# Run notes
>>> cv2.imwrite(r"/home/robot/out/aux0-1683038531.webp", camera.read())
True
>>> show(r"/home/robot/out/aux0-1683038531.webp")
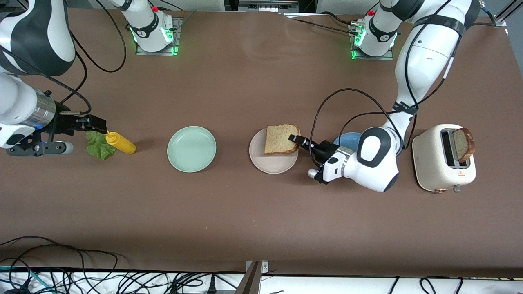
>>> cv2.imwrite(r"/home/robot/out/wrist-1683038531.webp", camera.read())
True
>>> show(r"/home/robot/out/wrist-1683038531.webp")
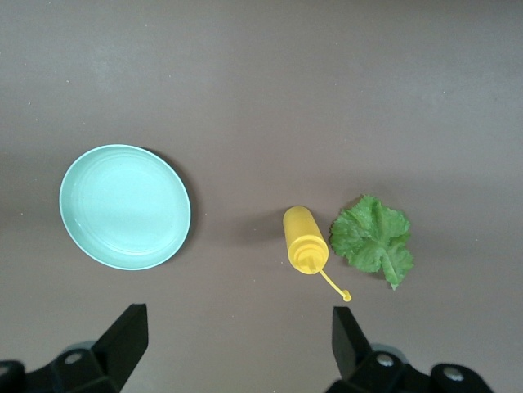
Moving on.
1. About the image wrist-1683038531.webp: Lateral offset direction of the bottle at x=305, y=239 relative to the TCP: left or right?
right
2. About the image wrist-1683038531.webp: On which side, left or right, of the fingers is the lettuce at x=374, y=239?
right
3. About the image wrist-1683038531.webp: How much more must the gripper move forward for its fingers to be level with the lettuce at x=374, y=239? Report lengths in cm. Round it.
33
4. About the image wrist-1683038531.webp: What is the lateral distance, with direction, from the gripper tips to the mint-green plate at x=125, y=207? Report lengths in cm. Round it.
20 to the left
